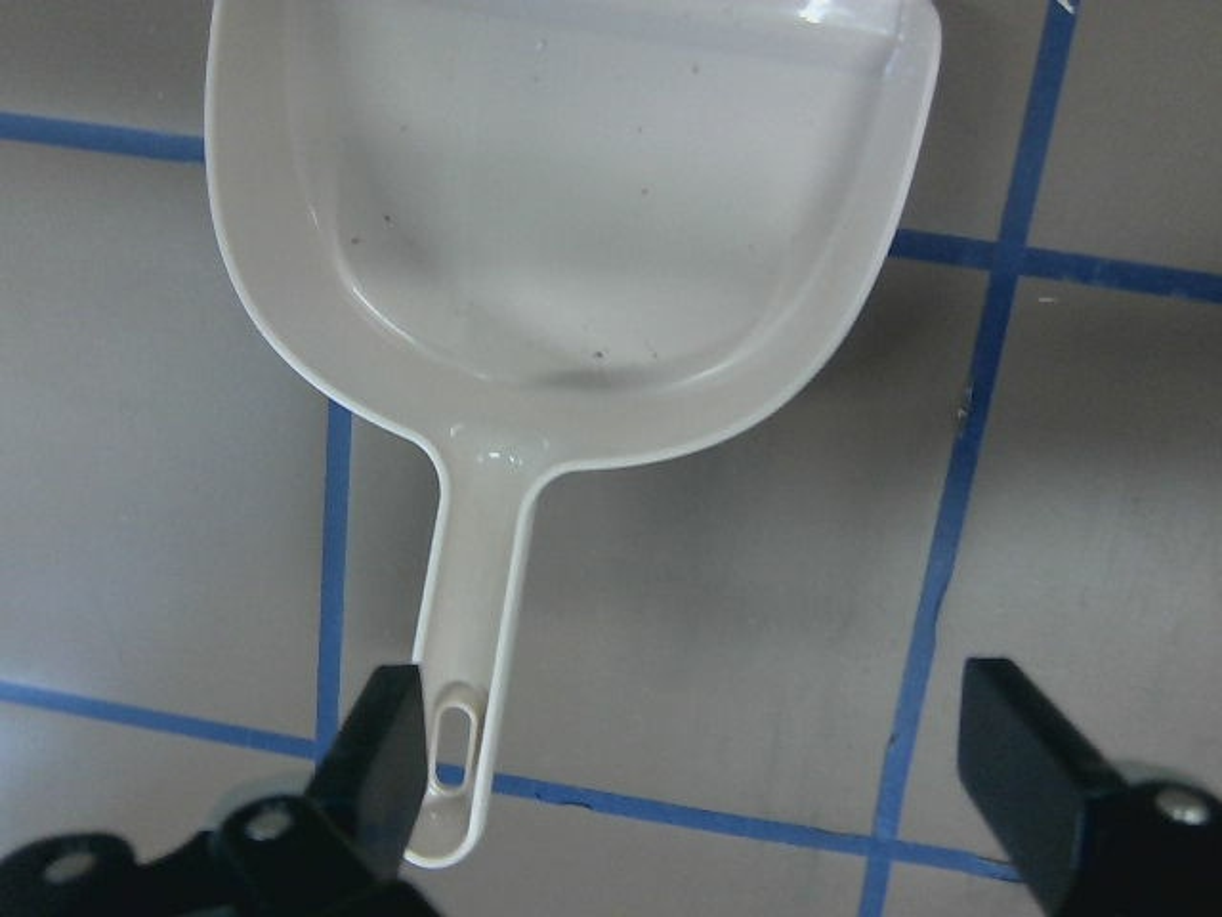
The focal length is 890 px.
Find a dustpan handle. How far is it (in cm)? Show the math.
Position in the image: (482, 535)
Opposite edges: (438, 866), (492, 449)
Size in the image = sqrt((492 - 438)**2 + (866 - 449)**2) = 420 px
Real size ~ 12.5 cm
Depth = focal length * real size / size in the image = 890 * 12.5 / 420 = 26.5 cm
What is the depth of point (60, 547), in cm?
37.3
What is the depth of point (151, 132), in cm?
33.0
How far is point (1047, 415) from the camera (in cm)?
32.3
